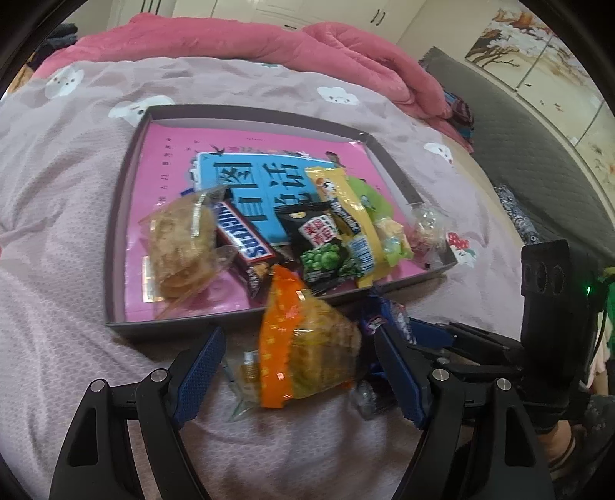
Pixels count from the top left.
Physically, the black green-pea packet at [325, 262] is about 0.065 metres in length.
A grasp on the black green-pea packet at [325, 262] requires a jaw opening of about 0.037 metres.
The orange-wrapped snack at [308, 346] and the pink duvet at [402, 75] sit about 1.093 metres from each other.
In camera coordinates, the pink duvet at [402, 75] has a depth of 0.692 metres.
